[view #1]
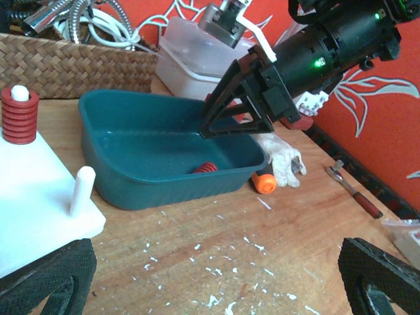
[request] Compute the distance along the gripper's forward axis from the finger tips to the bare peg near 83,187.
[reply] 0.107 m.
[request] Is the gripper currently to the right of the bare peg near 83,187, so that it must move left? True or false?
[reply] True.
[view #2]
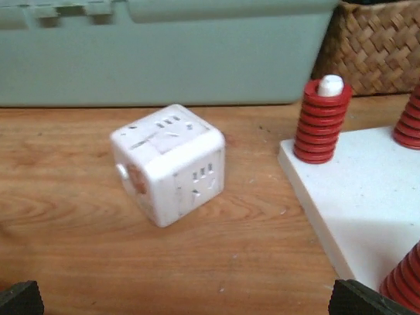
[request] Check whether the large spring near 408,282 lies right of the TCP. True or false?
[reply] True.
